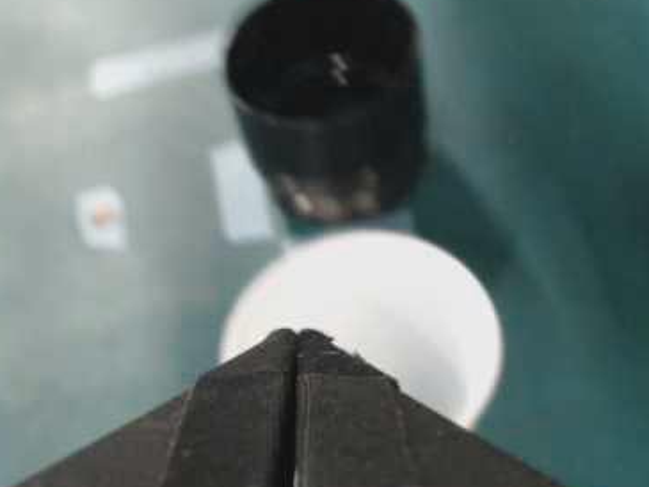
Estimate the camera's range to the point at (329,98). 45.0 centimetres
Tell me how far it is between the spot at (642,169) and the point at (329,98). 12.1 centimetres
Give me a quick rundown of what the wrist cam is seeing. Two round, open containers, one black and one white, sit close together on a greenish surface, with a few pale patches off to the left. The dark gripper jaws are closed and overlap the white container in view. The image is fairly blurry.
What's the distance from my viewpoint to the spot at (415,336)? 36.9 centimetres
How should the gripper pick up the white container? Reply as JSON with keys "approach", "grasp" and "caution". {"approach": "come down from above with the jaws open", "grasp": "pinch the rim with one jaw inside and one outside", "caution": "use light force and avoid knocking the neighbouring object"}
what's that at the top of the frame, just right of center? a black cylindrical cup-like container
